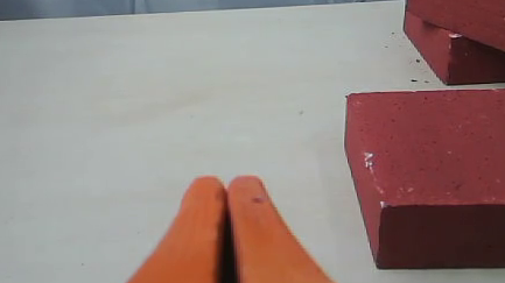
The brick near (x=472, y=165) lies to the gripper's right.
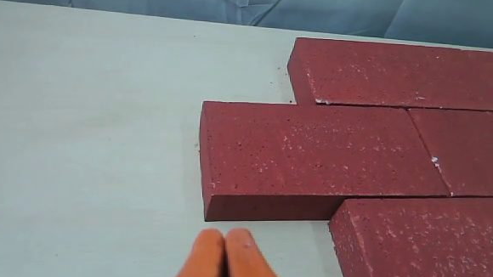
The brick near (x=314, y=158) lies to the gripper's right.
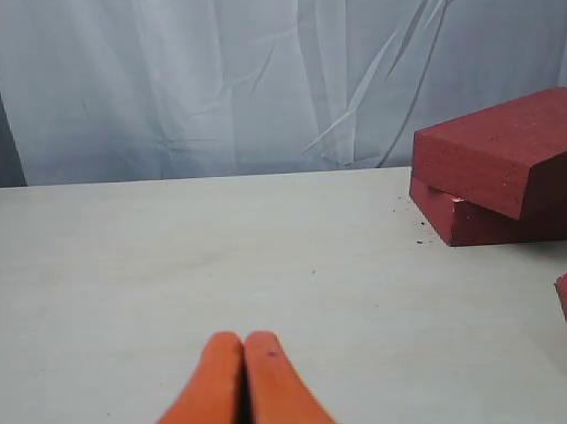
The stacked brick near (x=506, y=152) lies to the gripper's right.
